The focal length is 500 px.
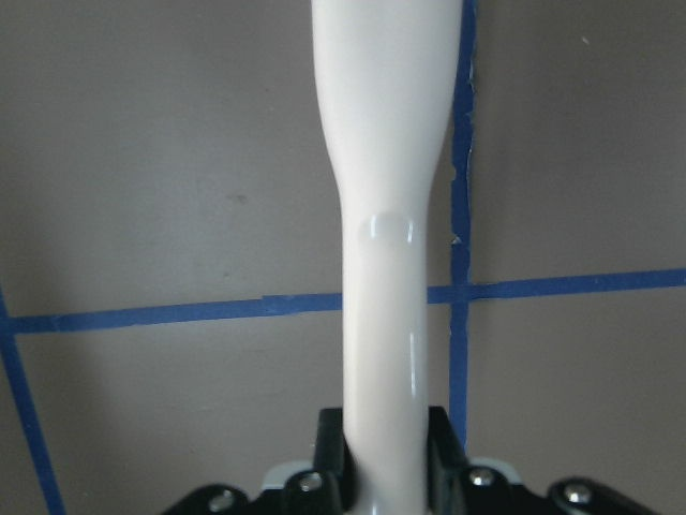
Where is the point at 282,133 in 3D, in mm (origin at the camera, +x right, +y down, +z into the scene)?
(-31, -55, 227)

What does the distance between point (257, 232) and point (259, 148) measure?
0.040 meters

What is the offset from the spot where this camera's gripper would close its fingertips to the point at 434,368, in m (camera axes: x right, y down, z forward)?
(0.035, 0.001, 0.107)

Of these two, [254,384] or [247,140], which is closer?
[247,140]

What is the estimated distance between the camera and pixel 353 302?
0.464 feet

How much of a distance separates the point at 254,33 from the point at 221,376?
171 millimetres

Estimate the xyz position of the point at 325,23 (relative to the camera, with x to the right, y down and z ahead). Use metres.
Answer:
(-0.007, -0.068, 0.147)

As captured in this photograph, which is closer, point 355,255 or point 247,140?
point 355,255

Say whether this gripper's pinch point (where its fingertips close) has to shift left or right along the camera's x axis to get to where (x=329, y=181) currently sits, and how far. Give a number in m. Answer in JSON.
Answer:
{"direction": "left", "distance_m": 0.020}

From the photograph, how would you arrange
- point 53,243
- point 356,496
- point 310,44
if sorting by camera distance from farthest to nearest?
point 53,243
point 310,44
point 356,496

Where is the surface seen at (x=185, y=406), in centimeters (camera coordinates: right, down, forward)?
(-8.9, 8.3, 27.1)

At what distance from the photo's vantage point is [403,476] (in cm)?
13.5

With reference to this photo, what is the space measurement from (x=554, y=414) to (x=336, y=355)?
0.419 ft

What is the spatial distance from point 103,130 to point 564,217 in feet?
0.726

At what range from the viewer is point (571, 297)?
0.839 ft

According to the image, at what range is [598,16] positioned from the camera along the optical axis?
21.5cm

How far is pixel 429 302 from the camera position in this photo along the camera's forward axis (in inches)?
10.04

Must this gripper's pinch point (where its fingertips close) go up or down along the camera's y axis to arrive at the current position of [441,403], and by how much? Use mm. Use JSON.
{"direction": "down", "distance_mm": 23}

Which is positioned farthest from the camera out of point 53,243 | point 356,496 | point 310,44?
point 53,243

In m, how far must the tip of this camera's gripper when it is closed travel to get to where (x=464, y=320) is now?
0.113

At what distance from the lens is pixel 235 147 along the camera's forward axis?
229 mm

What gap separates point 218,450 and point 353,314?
0.602 ft

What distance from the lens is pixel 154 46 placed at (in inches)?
8.44

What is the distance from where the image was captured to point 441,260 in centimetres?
24.8

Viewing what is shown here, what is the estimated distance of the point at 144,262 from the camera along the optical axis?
24.6 centimetres

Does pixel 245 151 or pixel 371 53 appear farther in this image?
pixel 245 151
